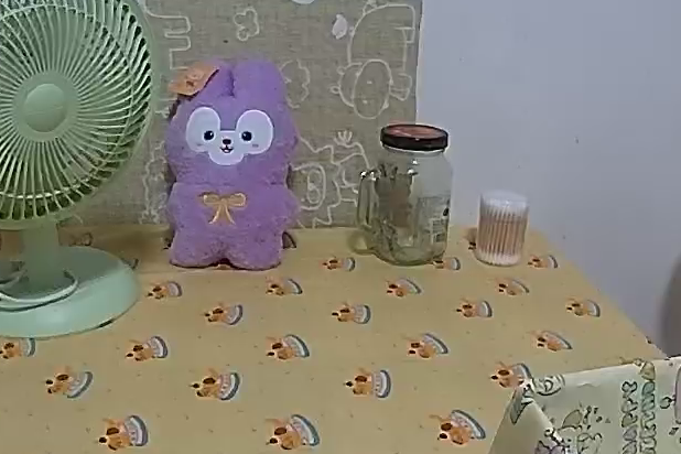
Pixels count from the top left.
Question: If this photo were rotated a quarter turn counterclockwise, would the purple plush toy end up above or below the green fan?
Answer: above

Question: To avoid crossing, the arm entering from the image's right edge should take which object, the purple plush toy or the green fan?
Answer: the purple plush toy

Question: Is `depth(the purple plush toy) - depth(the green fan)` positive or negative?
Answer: positive

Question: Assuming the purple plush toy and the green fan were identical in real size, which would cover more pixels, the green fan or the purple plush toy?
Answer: the green fan

